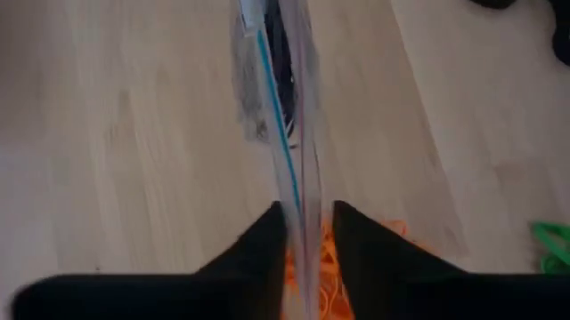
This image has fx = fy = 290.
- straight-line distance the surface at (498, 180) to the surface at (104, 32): 38.4 centimetres
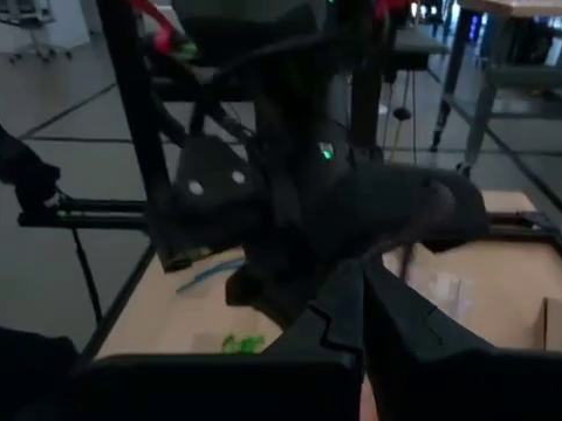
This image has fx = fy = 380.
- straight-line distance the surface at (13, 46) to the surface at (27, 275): 376.0 centimetres
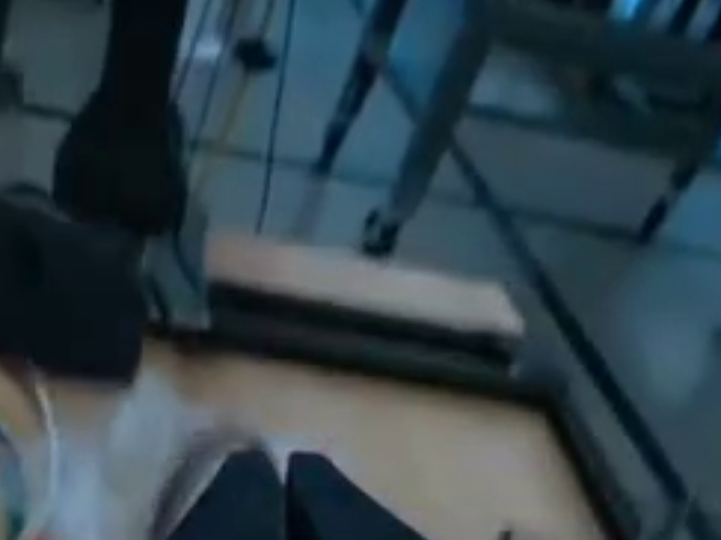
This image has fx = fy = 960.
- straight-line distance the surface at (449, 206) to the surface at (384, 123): 40.7 centimetres
